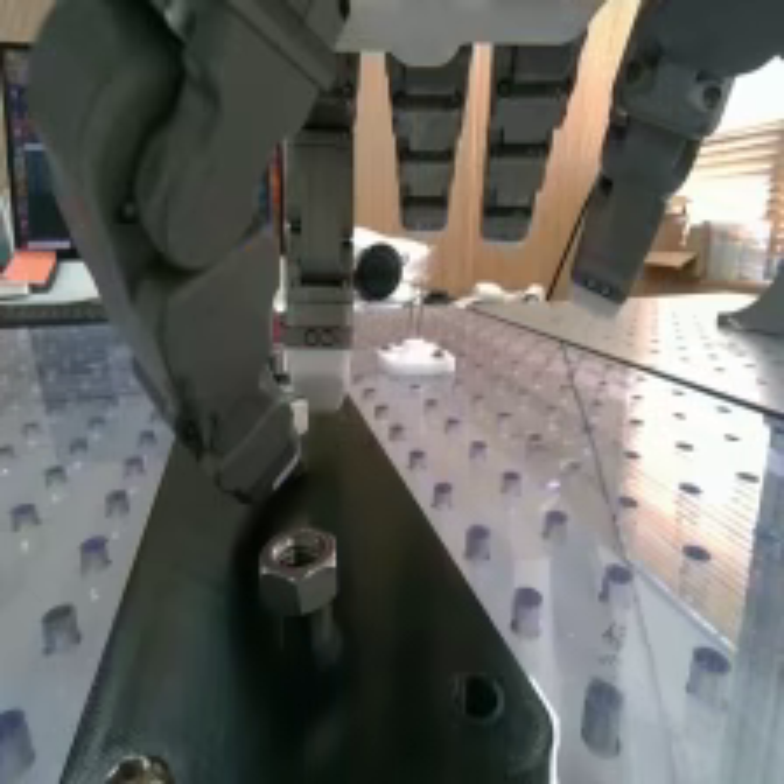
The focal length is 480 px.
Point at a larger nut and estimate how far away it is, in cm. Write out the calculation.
Position in the image: (299, 568)
Edge pixels: (260, 572), (334, 572)
Apparent size = 334 − 260 = 74 px
Physical size ≈ 1.2 cm
Distance from the camera = focal length × physical size ÷ apparent size = 480 × 1.2 ÷ 74 = 7.8 cm
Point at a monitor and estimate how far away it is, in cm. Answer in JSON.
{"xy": [36, 218], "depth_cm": 96.8}
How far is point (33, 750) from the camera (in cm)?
7.9
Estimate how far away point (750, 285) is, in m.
2.412
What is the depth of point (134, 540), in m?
0.129
